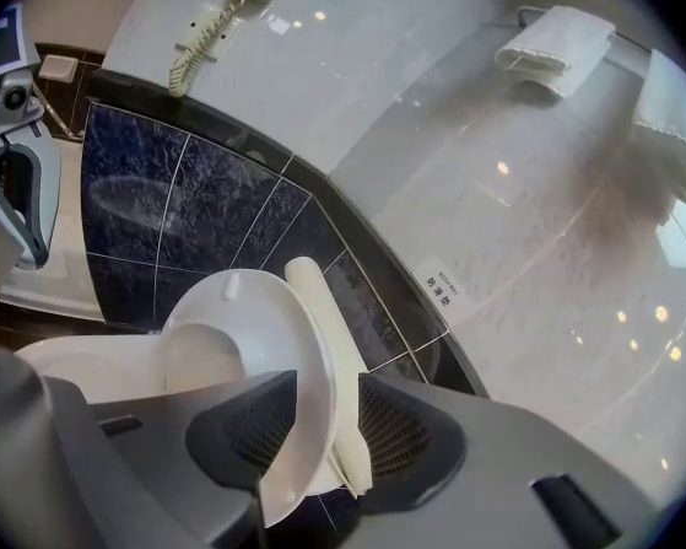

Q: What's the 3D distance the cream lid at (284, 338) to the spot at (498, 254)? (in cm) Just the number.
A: 28.0
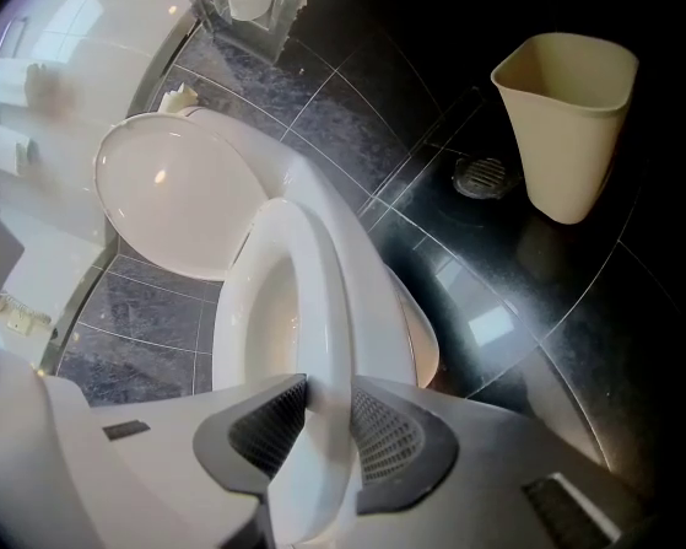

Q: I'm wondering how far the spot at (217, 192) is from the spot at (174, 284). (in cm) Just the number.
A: 53.7
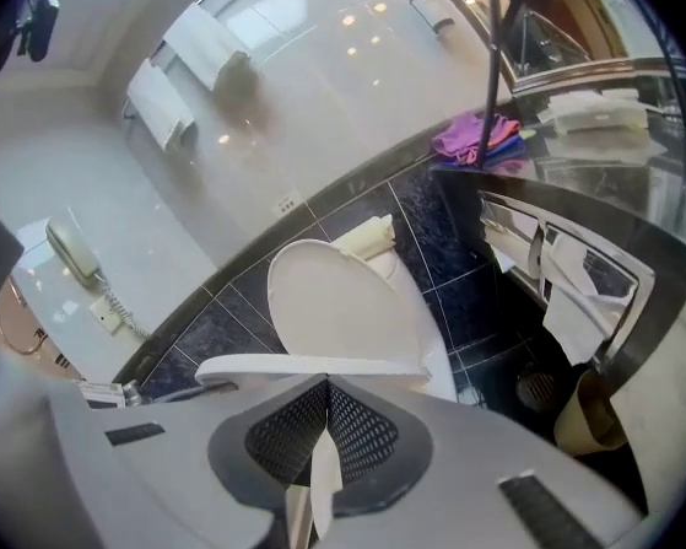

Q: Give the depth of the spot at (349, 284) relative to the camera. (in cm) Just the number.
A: 39.8
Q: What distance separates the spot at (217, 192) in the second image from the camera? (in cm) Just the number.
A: 30.4
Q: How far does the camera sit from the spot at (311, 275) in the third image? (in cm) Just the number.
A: 41.1
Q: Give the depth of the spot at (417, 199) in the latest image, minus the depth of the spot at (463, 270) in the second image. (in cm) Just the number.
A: 6.6
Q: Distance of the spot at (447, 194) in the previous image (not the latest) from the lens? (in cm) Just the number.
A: 50.4
